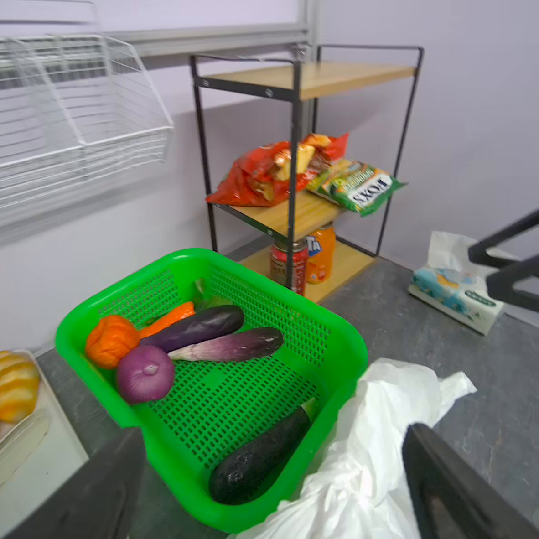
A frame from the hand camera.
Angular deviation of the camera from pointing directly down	53 degrees
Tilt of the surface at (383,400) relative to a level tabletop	35 degrees
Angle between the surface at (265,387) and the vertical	88 degrees
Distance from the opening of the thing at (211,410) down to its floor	9 cm
